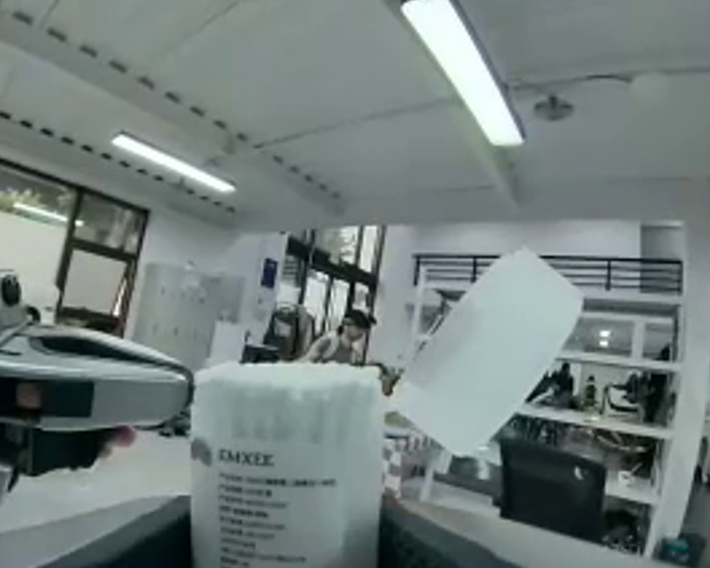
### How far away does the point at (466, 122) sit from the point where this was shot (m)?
It's about 2.55 m away.

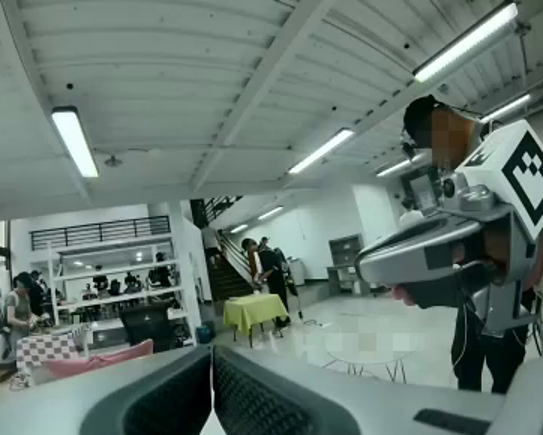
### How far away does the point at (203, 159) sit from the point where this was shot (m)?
It's about 3.56 m away.

